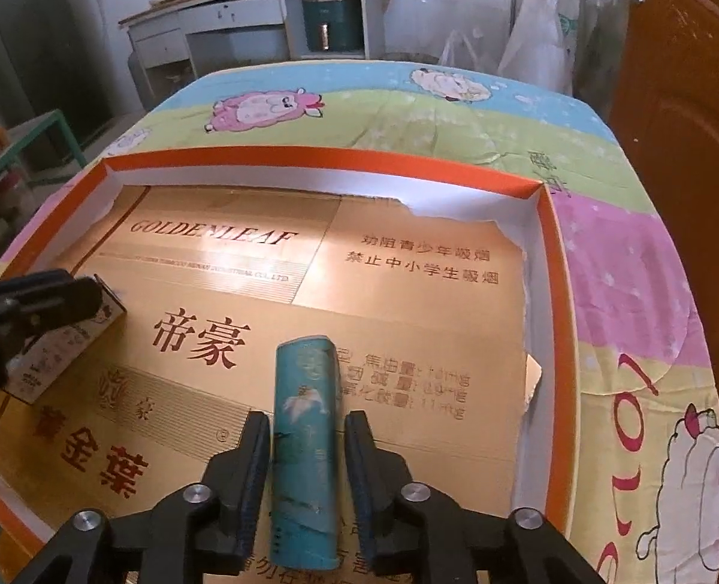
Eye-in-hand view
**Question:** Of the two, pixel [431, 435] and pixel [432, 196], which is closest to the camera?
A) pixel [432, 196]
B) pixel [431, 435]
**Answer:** B)

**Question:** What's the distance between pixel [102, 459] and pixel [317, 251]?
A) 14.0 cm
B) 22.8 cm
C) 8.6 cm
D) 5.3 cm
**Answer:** A)

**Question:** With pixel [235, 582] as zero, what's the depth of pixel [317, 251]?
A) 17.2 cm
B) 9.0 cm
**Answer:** B)

